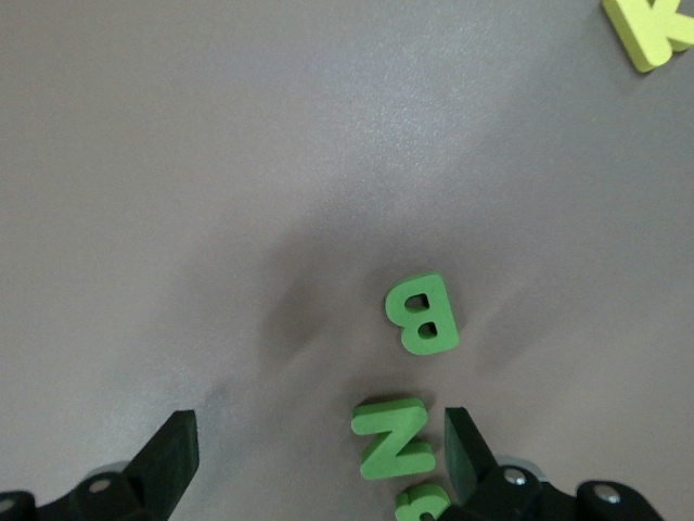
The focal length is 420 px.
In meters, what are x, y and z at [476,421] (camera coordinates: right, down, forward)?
(0.054, 0.068, 0.178)

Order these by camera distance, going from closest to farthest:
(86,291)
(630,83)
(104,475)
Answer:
(104,475), (630,83), (86,291)

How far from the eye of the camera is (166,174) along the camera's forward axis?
0.171 m

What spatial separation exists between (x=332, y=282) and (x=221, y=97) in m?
0.086

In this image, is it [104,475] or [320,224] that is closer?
[104,475]

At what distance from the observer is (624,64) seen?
15.7cm

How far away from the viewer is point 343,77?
0.162m

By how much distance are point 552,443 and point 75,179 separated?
9.04 inches

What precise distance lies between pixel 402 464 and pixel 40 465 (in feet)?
0.542

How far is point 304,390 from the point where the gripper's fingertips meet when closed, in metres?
0.019

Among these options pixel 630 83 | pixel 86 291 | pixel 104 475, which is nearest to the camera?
pixel 104 475

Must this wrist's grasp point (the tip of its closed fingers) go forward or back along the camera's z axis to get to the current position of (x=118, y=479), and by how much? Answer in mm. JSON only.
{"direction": "back", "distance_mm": 58}

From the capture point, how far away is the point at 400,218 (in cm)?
16.8

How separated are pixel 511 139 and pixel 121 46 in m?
0.158

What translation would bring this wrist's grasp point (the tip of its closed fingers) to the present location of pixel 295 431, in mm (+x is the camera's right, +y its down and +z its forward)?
(-13, 14, 19)

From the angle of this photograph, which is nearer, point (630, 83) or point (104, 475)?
point (104, 475)

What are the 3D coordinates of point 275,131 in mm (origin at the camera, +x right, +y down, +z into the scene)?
(-29, -52, 166)

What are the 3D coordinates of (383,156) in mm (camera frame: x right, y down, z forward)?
(13, -42, 166)

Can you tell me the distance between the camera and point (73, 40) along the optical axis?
16.6cm

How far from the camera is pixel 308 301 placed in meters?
0.175

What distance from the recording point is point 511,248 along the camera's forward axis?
0.168m

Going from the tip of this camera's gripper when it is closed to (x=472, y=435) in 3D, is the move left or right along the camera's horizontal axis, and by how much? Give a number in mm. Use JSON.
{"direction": "right", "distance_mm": 48}

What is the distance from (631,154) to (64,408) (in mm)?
262

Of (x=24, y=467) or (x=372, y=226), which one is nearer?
(x=372, y=226)

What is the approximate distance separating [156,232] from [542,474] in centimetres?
19.4

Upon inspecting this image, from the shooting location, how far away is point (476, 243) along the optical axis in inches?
6.62

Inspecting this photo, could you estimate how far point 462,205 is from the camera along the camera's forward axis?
6.56 inches
